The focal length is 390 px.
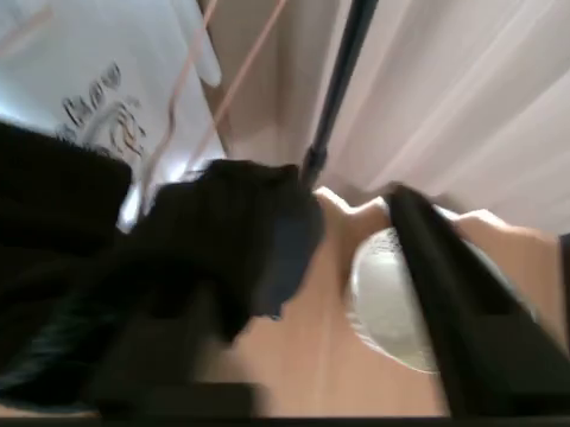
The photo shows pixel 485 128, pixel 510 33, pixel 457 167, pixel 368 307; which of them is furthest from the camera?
pixel 368 307

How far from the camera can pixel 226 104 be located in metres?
0.83

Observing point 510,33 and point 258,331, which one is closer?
point 510,33

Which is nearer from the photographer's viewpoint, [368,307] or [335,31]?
[335,31]

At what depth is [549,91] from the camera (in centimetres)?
67.8

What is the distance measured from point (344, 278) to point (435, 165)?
0.50 meters

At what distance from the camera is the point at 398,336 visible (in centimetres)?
122.8

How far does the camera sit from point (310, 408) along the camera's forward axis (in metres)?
1.18

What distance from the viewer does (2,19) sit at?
37.5cm

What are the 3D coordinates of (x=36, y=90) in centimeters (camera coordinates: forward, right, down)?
(44.8, -29.0, -14.4)

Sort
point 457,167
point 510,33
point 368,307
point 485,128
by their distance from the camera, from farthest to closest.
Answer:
point 368,307, point 457,167, point 485,128, point 510,33

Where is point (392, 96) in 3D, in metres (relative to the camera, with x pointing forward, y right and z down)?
(0.784, 0.219, -0.237)

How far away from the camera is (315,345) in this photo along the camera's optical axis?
1.24m

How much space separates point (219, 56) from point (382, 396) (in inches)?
42.73

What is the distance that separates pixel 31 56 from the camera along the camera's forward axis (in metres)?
0.42

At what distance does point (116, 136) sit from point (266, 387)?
2.946 feet

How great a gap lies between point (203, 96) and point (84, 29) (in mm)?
308

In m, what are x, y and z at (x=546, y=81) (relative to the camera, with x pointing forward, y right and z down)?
(0.657, 0.452, -0.228)

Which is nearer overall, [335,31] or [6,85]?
[6,85]

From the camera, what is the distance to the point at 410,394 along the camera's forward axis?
1.21 m

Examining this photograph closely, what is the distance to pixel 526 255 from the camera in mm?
1376

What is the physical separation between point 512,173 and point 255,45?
734mm

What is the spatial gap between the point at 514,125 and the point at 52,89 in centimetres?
82.4
